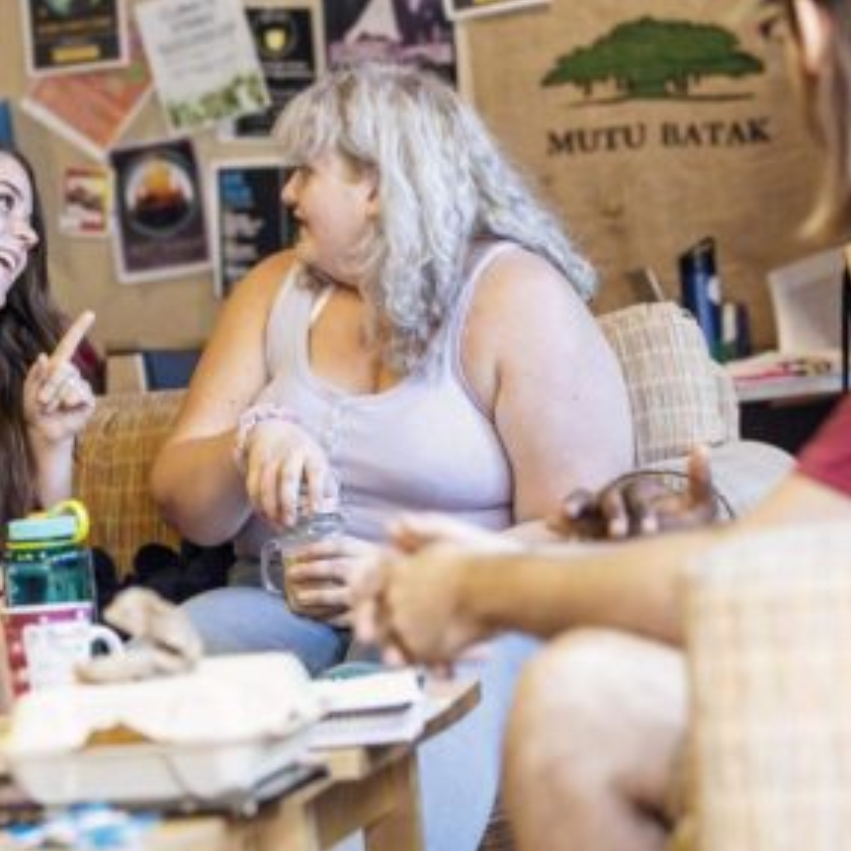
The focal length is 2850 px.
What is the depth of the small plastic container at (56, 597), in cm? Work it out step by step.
Edge pixels: (13, 521), (27, 691)
Real size ~ 17.5 cm
Size in the image = sqrt((27 - 13)**2 + (691 - 521)**2) = 171 px
Distance = focal length * real size / size in the image = 2850 * 17.5 / 171 = 291.7 cm
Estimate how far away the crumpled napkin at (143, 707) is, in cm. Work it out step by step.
Edge pixels: (10, 717), (317, 693)
Real size ~ 22.0 cm
Size in the image = sqrt((317 - 10)**2 + (717 - 693)**2) = 308 px
Distance = focal length * real size / size in the image = 2850 * 22.0 / 308 = 203.6 cm
